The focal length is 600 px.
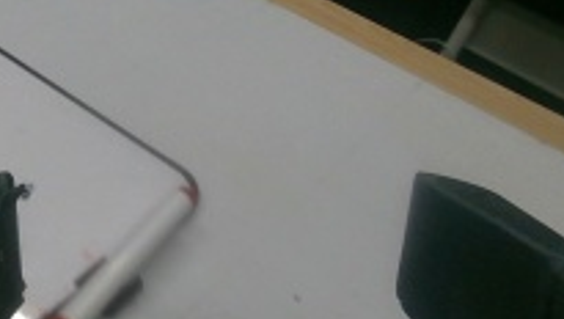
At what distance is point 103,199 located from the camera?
0.774ft

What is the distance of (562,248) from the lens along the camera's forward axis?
0.081 m

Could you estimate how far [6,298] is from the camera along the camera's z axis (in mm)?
85

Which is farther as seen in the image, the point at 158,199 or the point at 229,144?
the point at 229,144

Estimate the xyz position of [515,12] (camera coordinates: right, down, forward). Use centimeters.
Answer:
(54.1, -34.7, 157.6)

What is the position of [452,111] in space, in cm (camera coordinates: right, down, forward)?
(10.2, -2.9, 39.7)

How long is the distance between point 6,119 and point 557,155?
31.7 cm

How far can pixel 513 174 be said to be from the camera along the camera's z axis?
36.1 cm

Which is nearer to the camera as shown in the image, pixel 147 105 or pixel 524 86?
pixel 147 105

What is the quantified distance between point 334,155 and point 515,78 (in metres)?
1.430

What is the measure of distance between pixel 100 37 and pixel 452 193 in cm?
28.7

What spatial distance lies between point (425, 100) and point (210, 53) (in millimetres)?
138

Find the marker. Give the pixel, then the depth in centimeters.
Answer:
(97, 301), 19.8 centimeters

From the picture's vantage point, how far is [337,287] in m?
0.247

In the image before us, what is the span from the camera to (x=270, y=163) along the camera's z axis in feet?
0.974

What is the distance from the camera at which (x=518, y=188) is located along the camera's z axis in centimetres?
35.3

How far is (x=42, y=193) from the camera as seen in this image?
0.227 m

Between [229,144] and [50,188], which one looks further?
[229,144]
